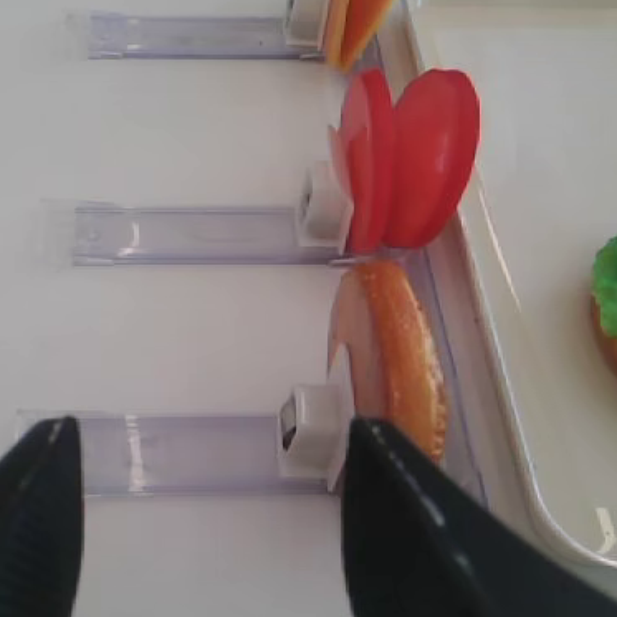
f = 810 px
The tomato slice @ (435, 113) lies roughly 26.1cm from the fingertips.
